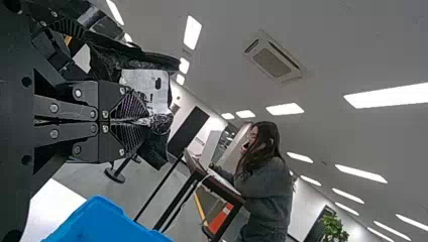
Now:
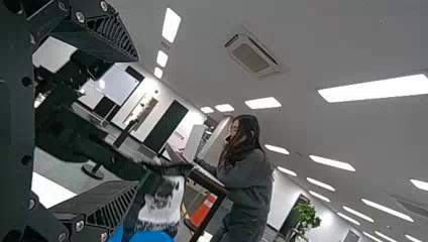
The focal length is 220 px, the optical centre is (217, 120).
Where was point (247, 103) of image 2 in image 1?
[269, 109]
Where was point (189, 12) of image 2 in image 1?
[210, 19]
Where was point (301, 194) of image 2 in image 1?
[326, 205]
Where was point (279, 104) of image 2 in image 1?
[301, 110]
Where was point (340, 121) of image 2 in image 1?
[369, 129]
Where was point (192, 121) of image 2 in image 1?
[212, 127]
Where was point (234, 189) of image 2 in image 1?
[251, 198]
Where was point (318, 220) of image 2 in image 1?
[345, 234]
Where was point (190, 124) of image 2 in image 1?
[209, 130]
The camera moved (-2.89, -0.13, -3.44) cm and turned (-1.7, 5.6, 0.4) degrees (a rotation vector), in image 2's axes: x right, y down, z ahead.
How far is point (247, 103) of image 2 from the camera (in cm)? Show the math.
Match in image 1: (269, 109)
Lens distortion: small
Without the rotation = (269, 109) rotated by (1.7, -5.6, -0.4) degrees = (247, 102)
Disparity in y = 102 - 103 = -1 px, too small to triangulate
Depth ~ 503.6 cm
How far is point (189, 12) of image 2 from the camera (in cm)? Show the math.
Match in image 1: (210, 19)
Lens distortion: small
Without the rotation = (210, 19) rotated by (1.7, -5.6, -0.4) degrees = (187, 10)
Disparity in x = 187 - 189 = -2 px, too small to triangulate
Depth ~ 337.8 cm
